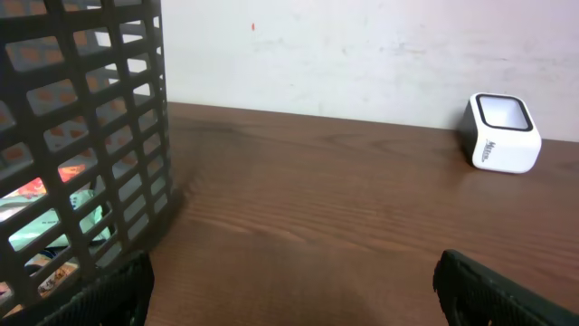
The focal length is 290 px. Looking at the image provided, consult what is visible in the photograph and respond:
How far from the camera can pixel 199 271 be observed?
285mm

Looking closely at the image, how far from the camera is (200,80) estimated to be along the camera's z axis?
63.0 cm

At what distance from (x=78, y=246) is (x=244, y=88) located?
0.476m

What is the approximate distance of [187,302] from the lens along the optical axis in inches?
10.14

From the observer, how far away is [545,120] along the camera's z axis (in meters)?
0.536

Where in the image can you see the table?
[316, 199]

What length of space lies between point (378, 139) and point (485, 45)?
23.6 centimetres

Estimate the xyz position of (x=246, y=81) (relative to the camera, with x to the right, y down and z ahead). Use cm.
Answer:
(-9.3, -17.2, 61.1)

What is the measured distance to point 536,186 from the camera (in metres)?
0.421

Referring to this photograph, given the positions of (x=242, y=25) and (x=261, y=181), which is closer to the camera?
(x=261, y=181)

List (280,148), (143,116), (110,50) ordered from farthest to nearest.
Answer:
(280,148)
(143,116)
(110,50)

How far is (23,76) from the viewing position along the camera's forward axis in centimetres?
13.7

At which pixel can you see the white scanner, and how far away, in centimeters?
[504,134], 42.4 centimeters

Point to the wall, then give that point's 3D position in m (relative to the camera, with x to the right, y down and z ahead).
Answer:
(344, 54), at (0.099, -0.203, 0.547)

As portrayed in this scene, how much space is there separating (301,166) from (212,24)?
34.1 centimetres

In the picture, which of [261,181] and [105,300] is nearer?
[105,300]

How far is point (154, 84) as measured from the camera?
237 mm

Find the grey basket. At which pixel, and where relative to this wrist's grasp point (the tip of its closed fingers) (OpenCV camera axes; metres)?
(86, 108), offset (-0.124, -0.067, 0.082)

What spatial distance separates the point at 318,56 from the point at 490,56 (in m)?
0.297

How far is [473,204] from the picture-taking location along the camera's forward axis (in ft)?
1.262

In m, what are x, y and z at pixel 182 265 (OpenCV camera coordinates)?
(-0.108, 0.101, 0.290)
